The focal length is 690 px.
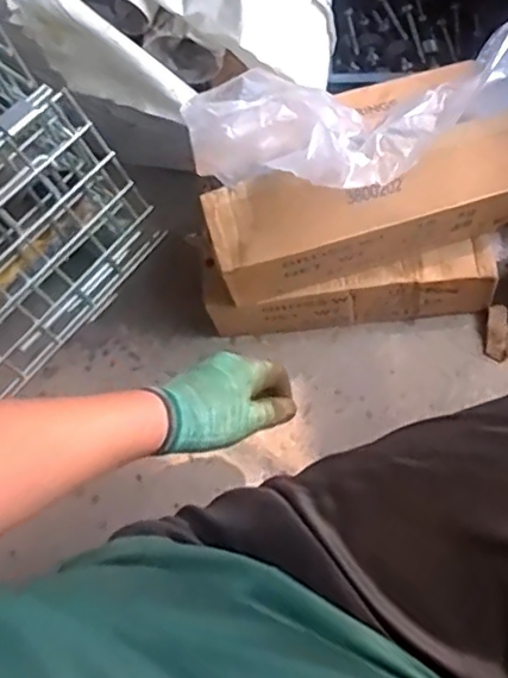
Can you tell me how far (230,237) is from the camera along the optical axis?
741mm

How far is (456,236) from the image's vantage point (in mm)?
824

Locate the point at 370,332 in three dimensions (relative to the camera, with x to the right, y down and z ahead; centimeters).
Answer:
(16.1, -1.2, 95.4)

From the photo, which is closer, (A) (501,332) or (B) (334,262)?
(B) (334,262)

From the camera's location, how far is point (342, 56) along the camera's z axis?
992 mm

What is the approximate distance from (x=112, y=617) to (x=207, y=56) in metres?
0.679

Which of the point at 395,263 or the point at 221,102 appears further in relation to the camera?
the point at 395,263

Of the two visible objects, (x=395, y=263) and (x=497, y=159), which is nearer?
(x=497, y=159)

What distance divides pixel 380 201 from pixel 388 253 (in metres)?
0.110

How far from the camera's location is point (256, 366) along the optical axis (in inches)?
26.47

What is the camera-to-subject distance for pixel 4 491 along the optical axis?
517 mm

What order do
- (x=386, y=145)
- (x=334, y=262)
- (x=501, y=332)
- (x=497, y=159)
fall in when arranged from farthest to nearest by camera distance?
(x=501, y=332)
(x=334, y=262)
(x=497, y=159)
(x=386, y=145)

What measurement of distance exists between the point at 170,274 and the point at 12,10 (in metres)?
0.392

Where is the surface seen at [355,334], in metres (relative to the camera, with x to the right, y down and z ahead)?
(0.139, -0.009, 0.956)

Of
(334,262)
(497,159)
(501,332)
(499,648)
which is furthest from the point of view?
(501,332)

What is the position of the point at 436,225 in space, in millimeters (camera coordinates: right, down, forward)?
(211, -131, 780)

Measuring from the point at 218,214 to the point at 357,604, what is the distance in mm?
409

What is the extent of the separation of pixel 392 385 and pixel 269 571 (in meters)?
0.515

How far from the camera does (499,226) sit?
84.2 centimetres

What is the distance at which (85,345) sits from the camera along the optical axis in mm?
995

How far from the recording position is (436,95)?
0.642 m

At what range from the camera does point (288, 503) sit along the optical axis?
49.0 cm

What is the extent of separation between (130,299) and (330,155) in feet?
1.456
